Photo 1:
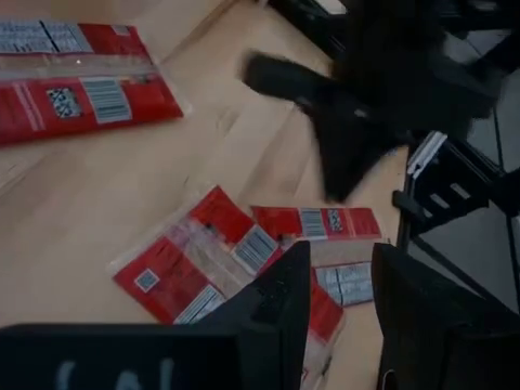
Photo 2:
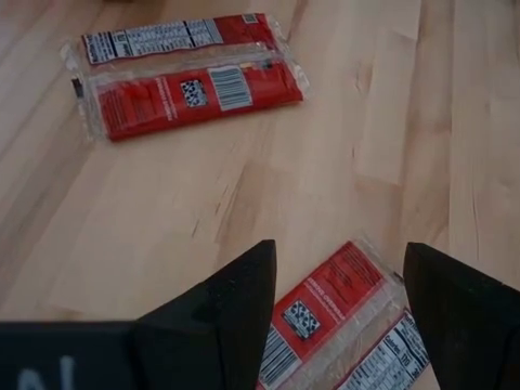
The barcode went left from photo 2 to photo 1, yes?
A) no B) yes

B

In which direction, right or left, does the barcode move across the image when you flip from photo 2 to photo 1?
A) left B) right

A

